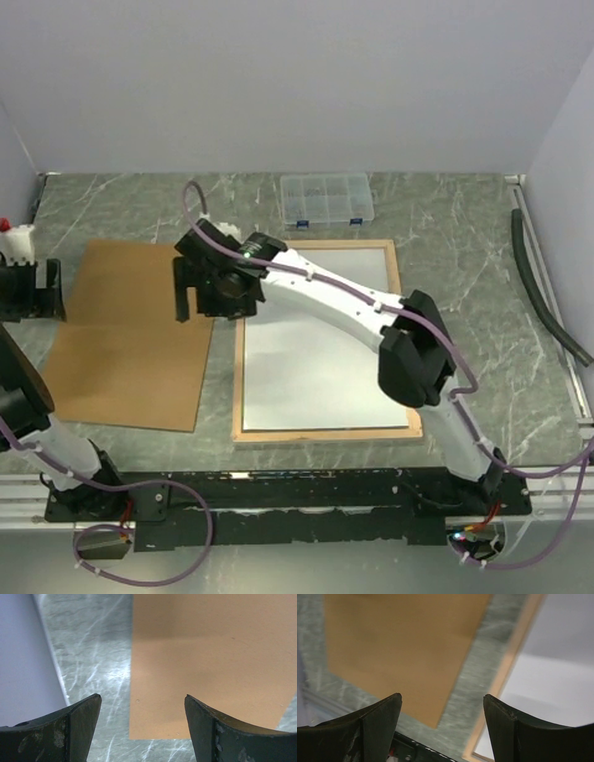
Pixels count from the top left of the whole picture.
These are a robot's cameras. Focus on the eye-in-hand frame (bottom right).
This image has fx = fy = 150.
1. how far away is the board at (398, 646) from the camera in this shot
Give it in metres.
0.278
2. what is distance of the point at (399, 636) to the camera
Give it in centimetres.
27.0
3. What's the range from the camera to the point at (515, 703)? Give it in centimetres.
24.9
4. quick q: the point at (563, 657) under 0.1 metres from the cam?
no
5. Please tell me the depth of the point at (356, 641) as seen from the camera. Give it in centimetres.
30.8
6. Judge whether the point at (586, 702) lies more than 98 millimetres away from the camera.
yes
